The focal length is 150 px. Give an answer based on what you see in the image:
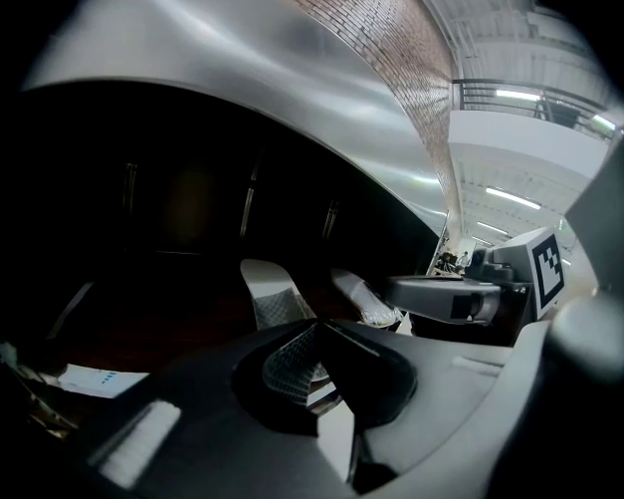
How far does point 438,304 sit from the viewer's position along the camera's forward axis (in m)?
0.100

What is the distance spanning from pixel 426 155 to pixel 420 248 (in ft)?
0.864

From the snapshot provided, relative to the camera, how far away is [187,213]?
36.7cm

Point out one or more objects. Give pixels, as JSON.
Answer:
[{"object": "white slipper", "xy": [271, 292]}]

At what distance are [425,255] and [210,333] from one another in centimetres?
48.8

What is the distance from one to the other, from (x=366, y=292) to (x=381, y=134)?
13.72 inches

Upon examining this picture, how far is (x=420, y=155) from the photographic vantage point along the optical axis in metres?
0.135

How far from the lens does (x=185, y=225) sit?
37.5 centimetres

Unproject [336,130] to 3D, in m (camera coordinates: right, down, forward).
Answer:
(0.014, -0.070, 0.075)

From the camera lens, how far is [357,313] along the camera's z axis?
0.323 metres

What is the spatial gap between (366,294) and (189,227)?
541 millimetres

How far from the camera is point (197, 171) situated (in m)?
0.338

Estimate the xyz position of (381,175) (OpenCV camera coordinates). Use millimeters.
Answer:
(58, -62, 112)

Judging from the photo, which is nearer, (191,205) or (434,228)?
(434,228)

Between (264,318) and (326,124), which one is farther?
(264,318)

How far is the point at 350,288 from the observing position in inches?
14.76

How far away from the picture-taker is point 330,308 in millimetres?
348
